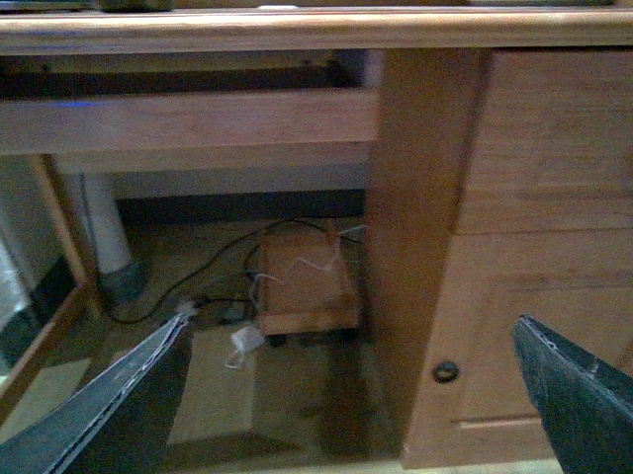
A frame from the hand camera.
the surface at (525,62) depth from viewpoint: 34.8 centimeters
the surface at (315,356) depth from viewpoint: 93.6 centimeters
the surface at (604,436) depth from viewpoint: 7.4 centimeters
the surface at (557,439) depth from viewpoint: 8.6 centimeters
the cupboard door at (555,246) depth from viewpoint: 44.6 centimeters
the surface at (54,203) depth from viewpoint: 90.3 centimeters
